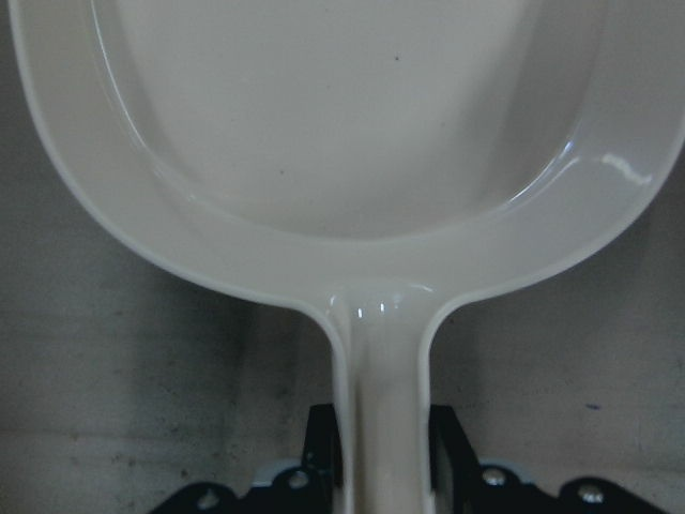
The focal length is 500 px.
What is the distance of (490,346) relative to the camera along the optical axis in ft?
0.722

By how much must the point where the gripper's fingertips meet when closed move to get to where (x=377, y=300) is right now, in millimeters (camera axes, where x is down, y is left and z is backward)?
(-44, 1, -2)

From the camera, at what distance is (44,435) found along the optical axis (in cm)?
21.0

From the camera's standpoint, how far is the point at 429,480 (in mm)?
143

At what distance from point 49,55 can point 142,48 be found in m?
0.041

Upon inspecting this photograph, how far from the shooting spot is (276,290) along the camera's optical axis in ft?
0.520

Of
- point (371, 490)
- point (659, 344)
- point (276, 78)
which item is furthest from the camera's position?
point (659, 344)

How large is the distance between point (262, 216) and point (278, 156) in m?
0.025

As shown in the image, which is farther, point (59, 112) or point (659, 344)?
point (659, 344)

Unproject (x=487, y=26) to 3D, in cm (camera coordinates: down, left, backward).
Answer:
(-9.6, -5.9, -20.7)

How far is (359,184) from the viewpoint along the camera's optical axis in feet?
0.680

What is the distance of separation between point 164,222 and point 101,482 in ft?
0.402

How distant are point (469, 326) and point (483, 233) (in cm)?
4.5

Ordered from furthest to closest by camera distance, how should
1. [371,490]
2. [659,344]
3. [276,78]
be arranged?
[659,344], [276,78], [371,490]

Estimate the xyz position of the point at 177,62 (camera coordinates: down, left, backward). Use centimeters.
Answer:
(-7.7, 6.7, -19.8)

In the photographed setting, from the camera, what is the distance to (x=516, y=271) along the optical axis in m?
0.164

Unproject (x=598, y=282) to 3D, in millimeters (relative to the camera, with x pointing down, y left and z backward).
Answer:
(11, -113, -222)

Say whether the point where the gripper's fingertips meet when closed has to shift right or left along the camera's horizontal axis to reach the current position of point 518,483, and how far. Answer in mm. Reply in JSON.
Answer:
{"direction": "right", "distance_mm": 27}

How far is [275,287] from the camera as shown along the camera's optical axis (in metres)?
0.161

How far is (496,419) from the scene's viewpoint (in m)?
0.222

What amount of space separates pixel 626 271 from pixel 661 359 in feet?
0.145

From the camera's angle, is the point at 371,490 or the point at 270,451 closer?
the point at 371,490

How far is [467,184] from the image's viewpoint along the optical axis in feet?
0.689

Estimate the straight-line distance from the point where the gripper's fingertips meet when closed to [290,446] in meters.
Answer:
0.071

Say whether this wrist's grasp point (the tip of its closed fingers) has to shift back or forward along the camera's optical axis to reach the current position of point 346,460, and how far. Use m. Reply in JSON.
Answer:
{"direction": "back", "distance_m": 0.021}

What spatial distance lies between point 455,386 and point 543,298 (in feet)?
0.180

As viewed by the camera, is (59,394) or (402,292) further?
(59,394)
